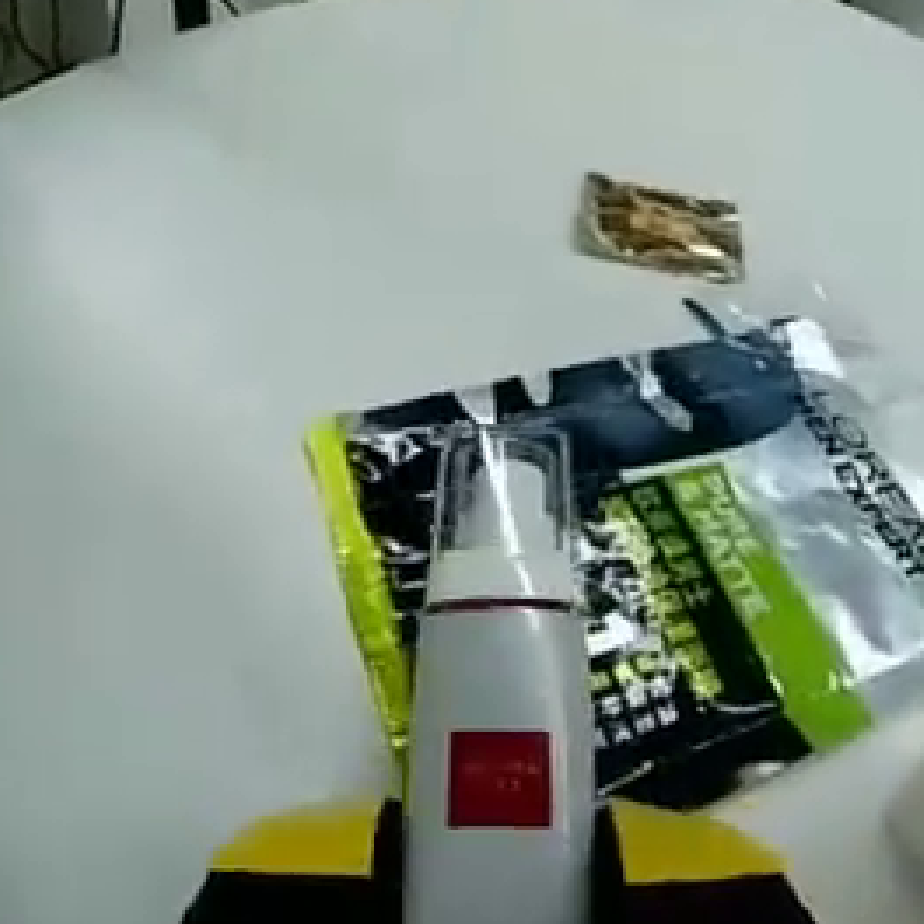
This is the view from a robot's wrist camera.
How wide does the red label measure?
Answer: 1.5 cm
Estimate how far from the lens the white table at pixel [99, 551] is.
Answer: 15.7 cm
camera to the red label distance pls
Answer: 10.5 cm
